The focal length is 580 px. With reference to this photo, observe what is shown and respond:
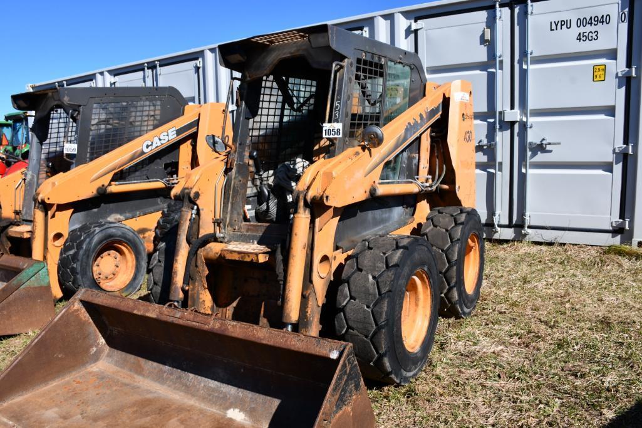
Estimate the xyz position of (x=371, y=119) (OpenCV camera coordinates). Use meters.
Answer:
(0.36, -0.67, 4.16)

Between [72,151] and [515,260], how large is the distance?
4830mm

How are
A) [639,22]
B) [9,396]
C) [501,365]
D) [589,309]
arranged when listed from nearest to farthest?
[9,396] → [501,365] → [589,309] → [639,22]

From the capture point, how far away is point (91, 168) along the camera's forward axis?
594 centimetres

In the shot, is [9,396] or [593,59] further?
[593,59]

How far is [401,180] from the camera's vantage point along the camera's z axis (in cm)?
446

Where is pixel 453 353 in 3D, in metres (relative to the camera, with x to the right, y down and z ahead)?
(0.91, 0.95, 4.00)

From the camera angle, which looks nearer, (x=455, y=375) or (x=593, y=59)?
(x=455, y=375)

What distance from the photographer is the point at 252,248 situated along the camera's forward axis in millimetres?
3746

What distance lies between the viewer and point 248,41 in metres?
4.01

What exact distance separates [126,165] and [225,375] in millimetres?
3677

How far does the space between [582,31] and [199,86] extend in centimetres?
520

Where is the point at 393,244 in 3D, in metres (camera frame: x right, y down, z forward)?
(0.44, 0.18, 3.55)

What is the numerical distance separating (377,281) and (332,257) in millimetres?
338

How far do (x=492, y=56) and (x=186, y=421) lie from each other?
5330mm

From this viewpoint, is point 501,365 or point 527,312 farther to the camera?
point 527,312

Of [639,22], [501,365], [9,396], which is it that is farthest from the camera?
[639,22]

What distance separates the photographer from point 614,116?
6.15m

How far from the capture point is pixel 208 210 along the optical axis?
4.09 meters

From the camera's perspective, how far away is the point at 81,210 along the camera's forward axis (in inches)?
238

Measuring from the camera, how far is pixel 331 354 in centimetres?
261

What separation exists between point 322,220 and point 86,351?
5.51 feet

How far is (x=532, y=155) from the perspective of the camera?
21.6ft
